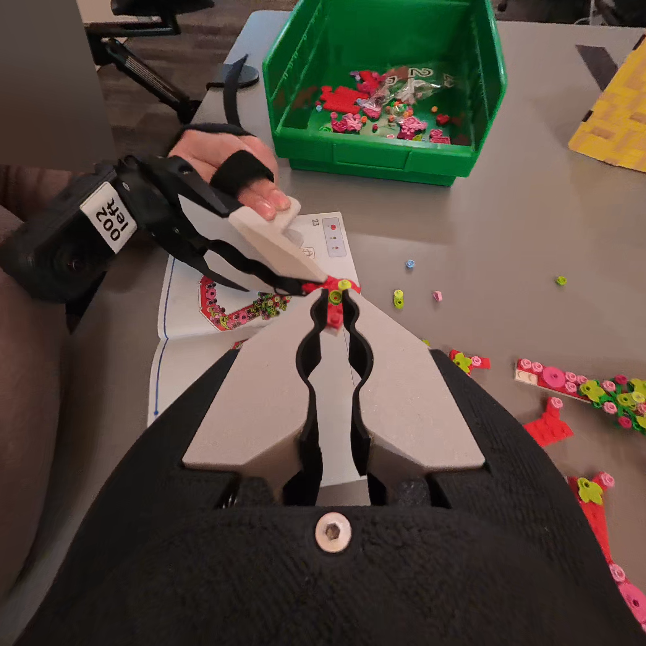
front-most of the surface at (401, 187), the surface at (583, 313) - The surface at (583, 313).
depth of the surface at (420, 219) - 32 centimetres.
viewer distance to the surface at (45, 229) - 18 centimetres.
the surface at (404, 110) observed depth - 40 centimetres.
